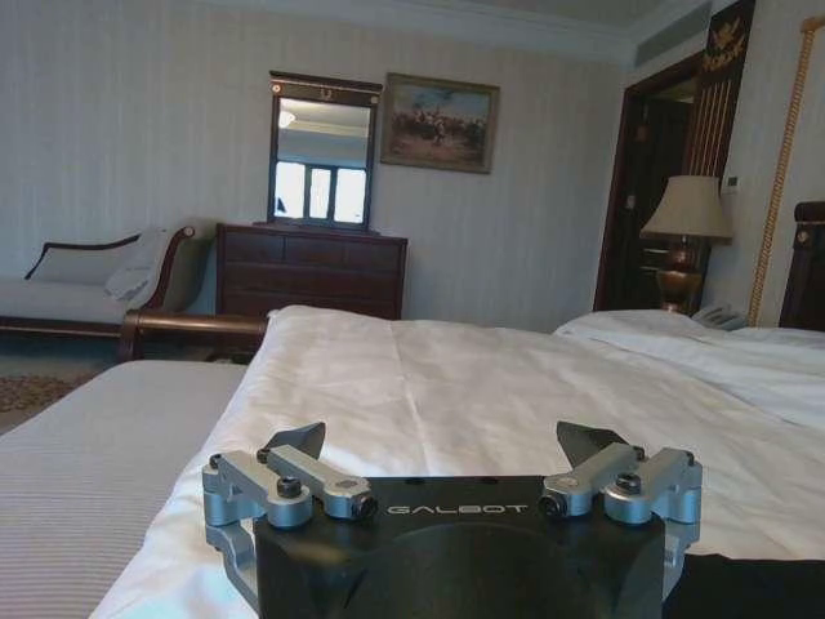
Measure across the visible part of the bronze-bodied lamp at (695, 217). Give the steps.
Physical size ≈ 57.1 cm
Edge pixels: (659, 283), (717, 178)
Size in pixels = √((717 - 659)² + (283 - 178)²) = 120 px
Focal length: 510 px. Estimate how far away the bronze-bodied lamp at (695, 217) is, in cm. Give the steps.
Distance = focal length · physical size / size in pixels = 510 · 57.1 / 120 = 242.7 cm
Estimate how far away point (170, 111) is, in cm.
331.3
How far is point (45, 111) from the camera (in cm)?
321.0
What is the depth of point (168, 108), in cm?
330.7
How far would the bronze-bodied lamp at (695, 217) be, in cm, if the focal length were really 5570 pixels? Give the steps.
Distance = focal length · physical size / size in pixels = 5570 · 57.1 / 120 = 2650.4 cm
